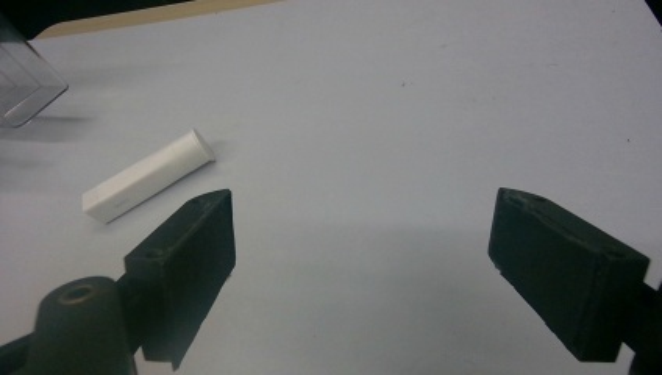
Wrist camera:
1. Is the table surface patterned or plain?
Plain, with a few tiny dark specks
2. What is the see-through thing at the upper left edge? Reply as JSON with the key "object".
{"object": "part of a clear plastic item, possibly a container"}
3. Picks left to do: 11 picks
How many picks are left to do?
11 picks
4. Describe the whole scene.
Two dark gripper fingers reach in over a pale, mostly empty tabletop. A small white stick-like object lies on the left, and part of a clear plastic item shows at the upper left edge.
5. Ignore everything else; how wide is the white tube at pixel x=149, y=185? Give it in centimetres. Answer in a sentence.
The real-world width of the white tube at pixel x=149, y=185 is close to 2.4 cm.
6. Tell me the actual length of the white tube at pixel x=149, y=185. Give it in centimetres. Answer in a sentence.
Based on the photo, the length of the white tube at pixel x=149, y=185 is estimated at 9.0 cm.
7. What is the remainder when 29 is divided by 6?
5
